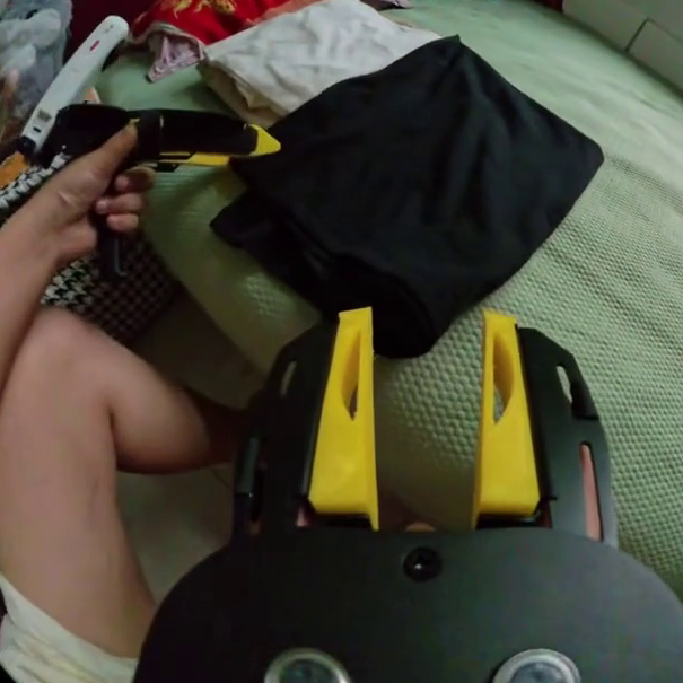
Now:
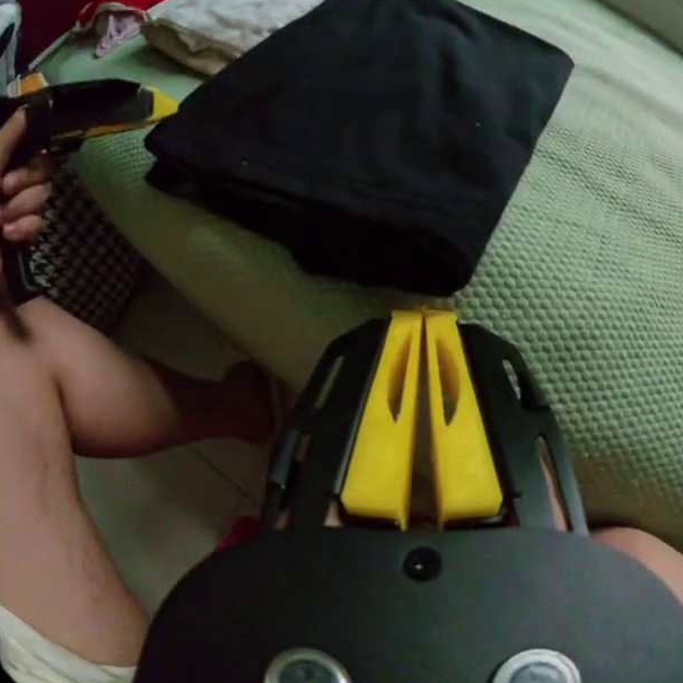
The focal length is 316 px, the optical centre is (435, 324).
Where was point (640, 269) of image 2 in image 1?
[631, 371]
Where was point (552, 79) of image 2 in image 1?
[579, 174]
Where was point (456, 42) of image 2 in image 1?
[495, 128]
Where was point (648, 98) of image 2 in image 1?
[667, 185]
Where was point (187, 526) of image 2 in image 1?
[192, 533]
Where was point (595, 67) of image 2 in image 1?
[621, 156]
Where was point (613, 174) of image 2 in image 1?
[621, 277]
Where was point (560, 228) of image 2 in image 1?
[566, 336]
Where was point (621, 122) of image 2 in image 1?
[637, 218]
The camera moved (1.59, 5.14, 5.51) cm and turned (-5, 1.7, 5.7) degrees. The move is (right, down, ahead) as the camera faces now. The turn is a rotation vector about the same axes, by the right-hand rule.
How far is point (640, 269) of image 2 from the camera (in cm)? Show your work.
Same point in image 1: (631, 371)
Lens distortion: too large to triangulate
Depth by eye: about 24.1 cm
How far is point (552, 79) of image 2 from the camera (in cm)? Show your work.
Same point in image 1: (579, 174)
Lens distortion: too large to triangulate
Depth by eye: about 30.7 cm
